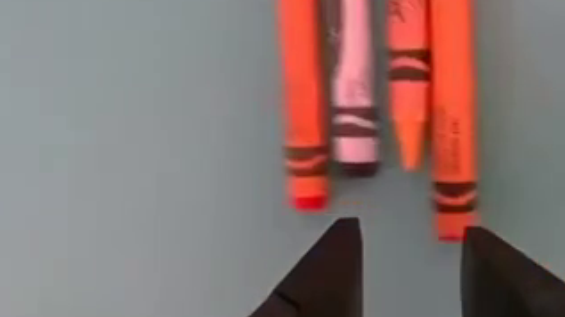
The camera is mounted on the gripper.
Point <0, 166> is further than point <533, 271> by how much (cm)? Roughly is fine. ~8 cm.
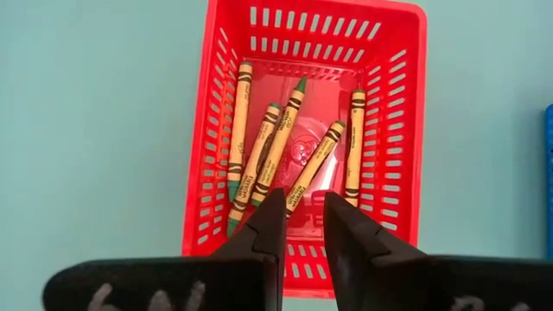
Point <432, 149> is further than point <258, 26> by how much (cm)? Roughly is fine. ~4 cm.
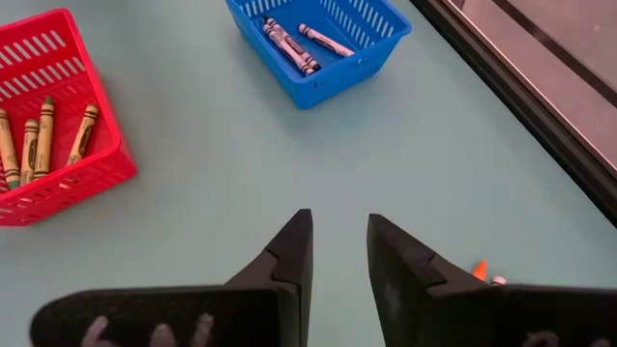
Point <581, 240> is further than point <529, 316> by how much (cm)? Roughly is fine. ~19 cm.
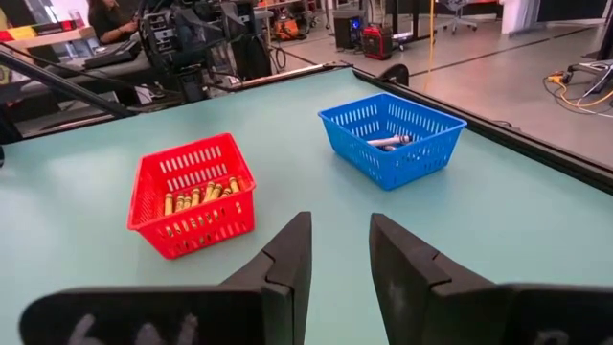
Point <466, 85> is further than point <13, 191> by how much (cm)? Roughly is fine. ~186 cm.
